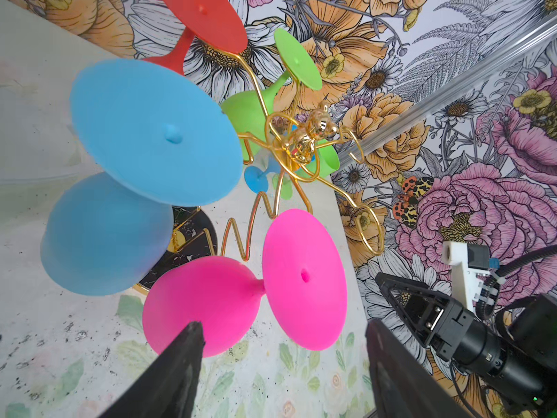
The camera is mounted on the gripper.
**Question:** Let me know the depth of the spot at pixel x=70, y=193. (Unit: centimeters) Just the number.
**Answer:** 16.0

**Question:** Give an estimate of the distance between the spot at pixel x=483, y=222 and the spot at pixel x=404, y=29. (Unit: centimeters) Just the number.
**Answer:** 48.5

**Question:** At what distance from the camera does the spot at pixel x=209, y=288 appear, in centimeters? Just the number.
**Answer:** 18.3

**Question:** how far away is the spot at pixel x=79, y=384 from the camera in this shot
(Unit: centimeters) Just the number.
**Answer:** 28.0

**Question:** Which object has the greater depth, the spot at pixel x=483, y=222 or the spot at pixel x=226, y=119?
**Answer:** spot at pixel x=483, y=222

**Question:** How far does the spot at pixel x=404, y=29 lie from the point of view of this shot, in centimeters? Just the number.
**Answer:** 51.5

**Question:** Could you estimate how far the spot at pixel x=456, y=264 is from the camera, in centimeters? Just the number.
**Answer:** 32.0

